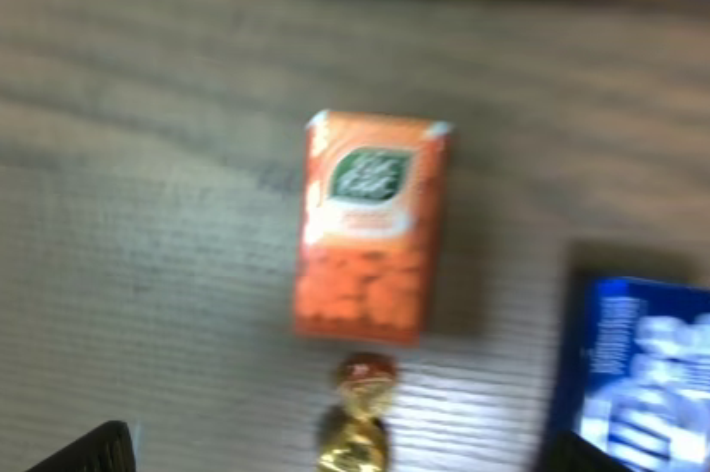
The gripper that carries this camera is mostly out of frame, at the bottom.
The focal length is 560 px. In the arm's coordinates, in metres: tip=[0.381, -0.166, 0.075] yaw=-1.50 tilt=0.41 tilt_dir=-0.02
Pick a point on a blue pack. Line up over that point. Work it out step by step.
Blue pack: at (659, 326)
Spot straight below the gripper: (332, 352)
Offset right in the image ≈ 0.091 m
Offset up in the image ≈ 0.014 m
Image right, in the arm's axes = (cos(yaw), sin(yaw)) = (cos(-1.50), sin(-1.50)) = (0.071, -0.997)
Image up, in the arm's axes = (-sin(yaw), cos(yaw)) = (0.997, 0.071)
Move = offset right × image right + offset up × image up = 0.091 × (0.071, -0.997) + 0.014 × (0.997, 0.071) = (0.020, -0.090) m
New position = tip + move = (0.381, -0.166) + (0.020, -0.090) = (0.401, -0.256) m
Distance to move = √(0.020² + (-0.090)²) = 0.092 m
Lined up already (within 0.02 m)? 0.092 ≥ 0.02, so no
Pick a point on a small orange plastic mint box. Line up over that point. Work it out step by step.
Small orange plastic mint box: at (377, 153)
Spot straight below the gripper: (332, 352)
Offset right in the image ≈ 0.012 m
Offset up in the image ≈ 0.061 m
Image right, in the arm's axes = (cos(yaw), sin(yaw)) = (cos(-1.50), sin(-1.50)) = (0.071, -0.997)
Image up, in the arm's axes = (-sin(yaw), cos(yaw)) = (0.997, 0.071)
Move = offset right × image right + offset up × image up = 0.012 × (0.071, -0.997) + 0.061 × (0.997, 0.071) = (0.062, -0.008) m
New position = tip + move = (0.381, -0.166) + (0.062, -0.008) = (0.443, -0.174) m
Distance to move = √(0.062² + (-0.008)²) = 0.063 m
Lined up already (within 0.02 m)? 0.063 ≥ 0.02, so no
